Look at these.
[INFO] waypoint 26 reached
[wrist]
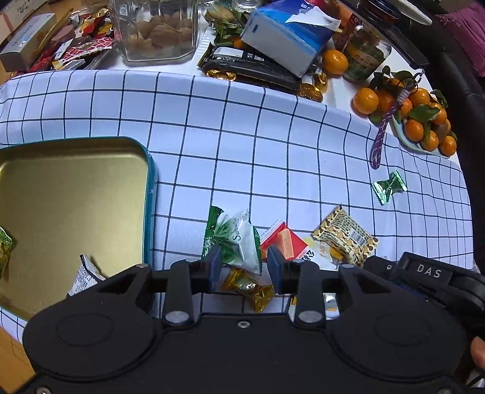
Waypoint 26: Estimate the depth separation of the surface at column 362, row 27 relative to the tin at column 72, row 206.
41mm
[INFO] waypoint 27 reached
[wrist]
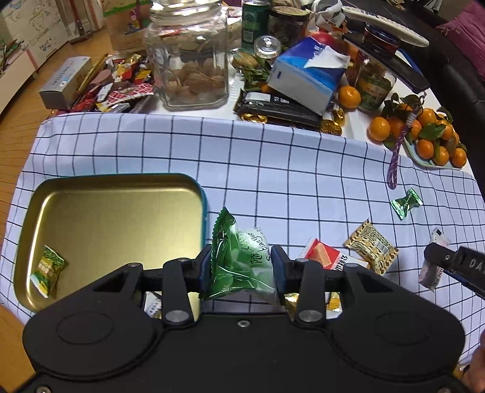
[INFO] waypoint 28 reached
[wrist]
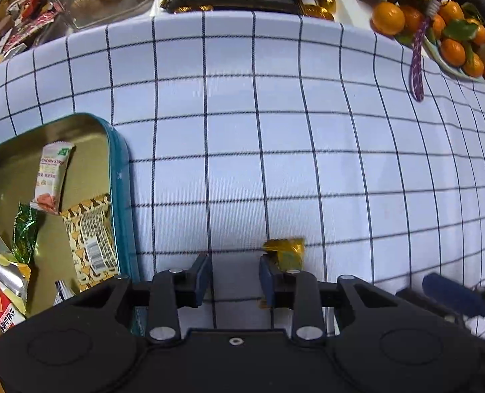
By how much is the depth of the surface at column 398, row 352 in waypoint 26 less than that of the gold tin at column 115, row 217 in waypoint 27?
231mm
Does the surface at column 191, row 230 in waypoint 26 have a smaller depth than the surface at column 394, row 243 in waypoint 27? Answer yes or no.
yes
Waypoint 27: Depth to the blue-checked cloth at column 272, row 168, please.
306mm
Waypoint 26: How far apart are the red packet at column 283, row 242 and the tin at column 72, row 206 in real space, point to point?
235mm
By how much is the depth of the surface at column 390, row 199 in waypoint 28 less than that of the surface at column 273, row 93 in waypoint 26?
60mm
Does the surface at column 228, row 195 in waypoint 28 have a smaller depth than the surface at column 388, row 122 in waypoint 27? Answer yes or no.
yes
